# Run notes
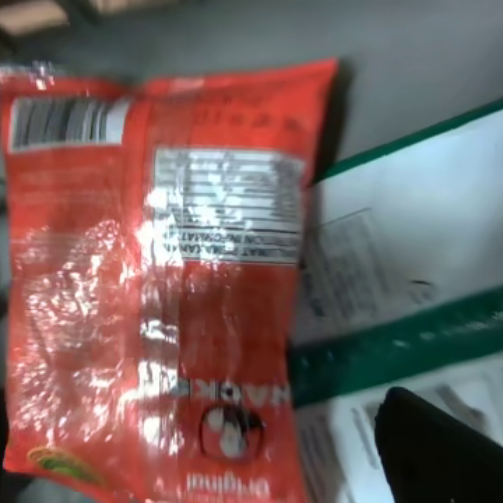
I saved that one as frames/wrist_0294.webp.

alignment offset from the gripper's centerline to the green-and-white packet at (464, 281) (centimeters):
right: 9, then up: 0
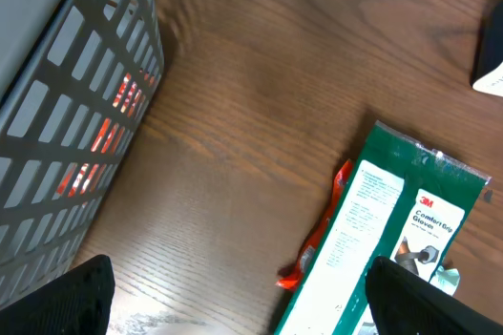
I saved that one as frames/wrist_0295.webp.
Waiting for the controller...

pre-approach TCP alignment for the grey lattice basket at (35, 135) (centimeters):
left: 10, then up: 2
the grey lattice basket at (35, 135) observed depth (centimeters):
15
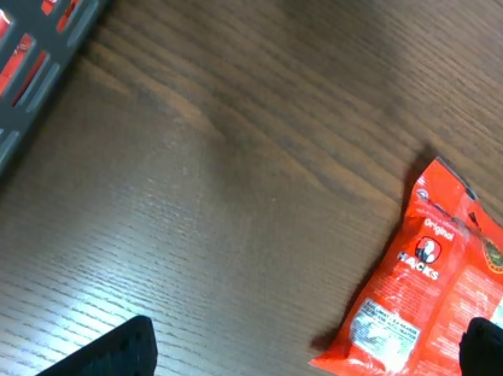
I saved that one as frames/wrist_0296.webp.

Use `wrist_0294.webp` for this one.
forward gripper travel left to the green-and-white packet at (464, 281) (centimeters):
5
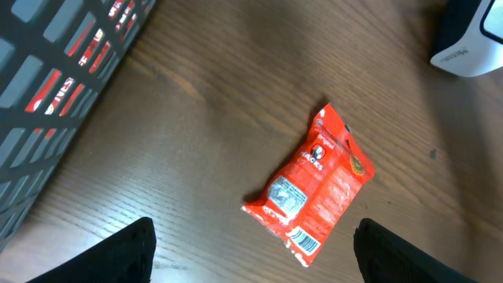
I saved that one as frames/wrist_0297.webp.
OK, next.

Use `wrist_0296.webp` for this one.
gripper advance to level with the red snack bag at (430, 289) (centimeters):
14
